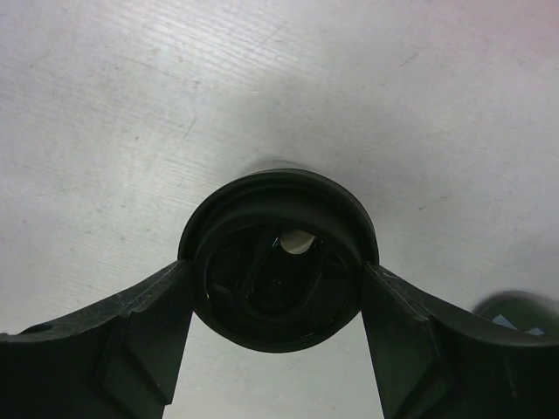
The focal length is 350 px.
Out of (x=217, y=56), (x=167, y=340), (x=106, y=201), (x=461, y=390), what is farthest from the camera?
(x=106, y=201)

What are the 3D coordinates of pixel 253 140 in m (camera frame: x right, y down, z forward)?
(-0.016, -0.045, 0.227)

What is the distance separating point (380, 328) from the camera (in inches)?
4.53

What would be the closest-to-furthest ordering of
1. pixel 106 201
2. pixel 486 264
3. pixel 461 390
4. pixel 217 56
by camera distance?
pixel 461 390
pixel 217 56
pixel 106 201
pixel 486 264

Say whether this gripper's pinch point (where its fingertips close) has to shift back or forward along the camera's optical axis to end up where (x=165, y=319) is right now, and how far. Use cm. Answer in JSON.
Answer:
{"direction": "back", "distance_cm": 4.4}

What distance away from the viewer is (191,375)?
29.3 cm

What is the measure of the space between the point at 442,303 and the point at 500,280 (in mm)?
220

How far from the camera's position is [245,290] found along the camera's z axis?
139mm

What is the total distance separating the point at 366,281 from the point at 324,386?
0.21m

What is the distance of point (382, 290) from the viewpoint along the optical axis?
0.370 ft

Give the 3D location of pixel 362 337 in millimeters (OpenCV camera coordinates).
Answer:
(70, 107, 282)

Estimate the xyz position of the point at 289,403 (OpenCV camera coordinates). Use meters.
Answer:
(0.011, 0.175, 0.306)

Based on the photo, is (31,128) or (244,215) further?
(31,128)

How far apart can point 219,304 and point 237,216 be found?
0.04 meters

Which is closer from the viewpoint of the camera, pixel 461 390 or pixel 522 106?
pixel 461 390

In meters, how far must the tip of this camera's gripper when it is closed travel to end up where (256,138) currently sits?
0.10

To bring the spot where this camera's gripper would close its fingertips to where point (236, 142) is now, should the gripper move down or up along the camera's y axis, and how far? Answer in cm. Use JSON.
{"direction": "up", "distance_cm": 6.2}

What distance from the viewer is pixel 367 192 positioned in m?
0.24

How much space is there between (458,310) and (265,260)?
0.07m

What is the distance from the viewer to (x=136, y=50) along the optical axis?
208 mm

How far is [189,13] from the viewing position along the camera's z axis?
202mm

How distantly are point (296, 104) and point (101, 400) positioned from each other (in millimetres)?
191

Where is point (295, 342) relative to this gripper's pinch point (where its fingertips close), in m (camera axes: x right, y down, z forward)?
(0.011, 0.040, 0.000)

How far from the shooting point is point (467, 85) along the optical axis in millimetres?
218

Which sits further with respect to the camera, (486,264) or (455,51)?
(486,264)

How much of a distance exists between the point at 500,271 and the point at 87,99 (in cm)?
32.1

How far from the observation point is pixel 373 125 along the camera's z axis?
0.740 feet
